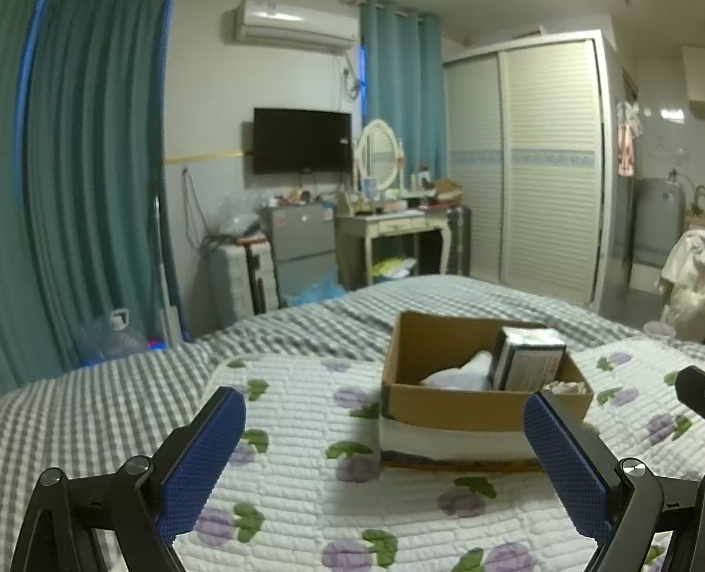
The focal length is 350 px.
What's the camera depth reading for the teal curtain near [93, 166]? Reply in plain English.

About 1.56 meters from the camera.

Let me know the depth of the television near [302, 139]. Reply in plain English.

The television near [302, 139] sits about 2.17 meters away.

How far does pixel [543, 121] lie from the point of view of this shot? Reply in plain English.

Around 2.05 meters.

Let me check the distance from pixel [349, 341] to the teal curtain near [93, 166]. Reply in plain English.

Somewhere around 1.96 meters.

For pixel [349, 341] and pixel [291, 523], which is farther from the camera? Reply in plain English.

Pixel [349, 341] is the farther one.

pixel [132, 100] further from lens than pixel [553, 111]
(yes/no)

no

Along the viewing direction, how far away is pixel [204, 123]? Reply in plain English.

1.86 meters.

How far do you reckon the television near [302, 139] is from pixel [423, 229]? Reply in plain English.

It comes to 1.03 meters.

